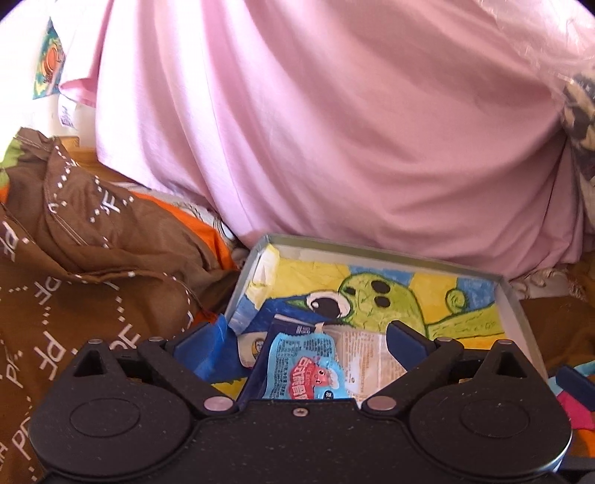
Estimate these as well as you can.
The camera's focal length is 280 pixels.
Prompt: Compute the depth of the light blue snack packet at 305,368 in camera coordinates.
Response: Roughly 20.1 cm from the viewpoint.

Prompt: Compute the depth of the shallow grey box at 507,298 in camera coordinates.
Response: Roughly 30.4 cm from the viewpoint.

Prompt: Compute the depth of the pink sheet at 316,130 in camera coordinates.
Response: Roughly 31.5 cm from the viewpoint.

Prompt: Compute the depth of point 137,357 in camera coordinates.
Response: Roughly 8.0 cm from the viewpoint.

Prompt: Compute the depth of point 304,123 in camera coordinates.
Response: Roughly 31.1 cm from the viewpoint.

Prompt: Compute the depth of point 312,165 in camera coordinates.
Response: Roughly 32.0 cm from the viewpoint.

